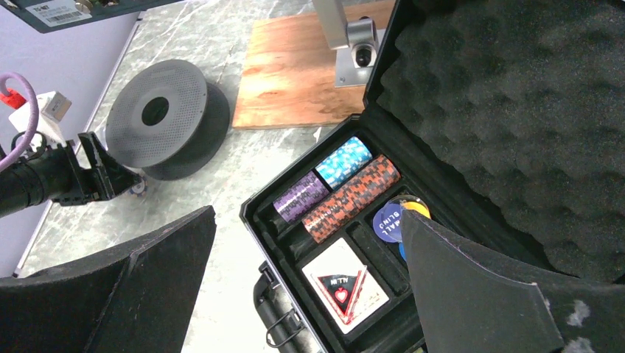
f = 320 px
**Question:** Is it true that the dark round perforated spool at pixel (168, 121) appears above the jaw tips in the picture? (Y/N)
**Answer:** Y.

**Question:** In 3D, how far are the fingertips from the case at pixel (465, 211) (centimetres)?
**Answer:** Close to 24.7 cm.

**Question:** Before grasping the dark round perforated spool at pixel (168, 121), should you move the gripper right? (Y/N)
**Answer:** N

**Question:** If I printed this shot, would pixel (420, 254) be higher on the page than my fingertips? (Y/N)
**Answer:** N.

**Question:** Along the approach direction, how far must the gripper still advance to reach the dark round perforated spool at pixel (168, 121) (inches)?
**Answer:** Around 12.0 in forward.

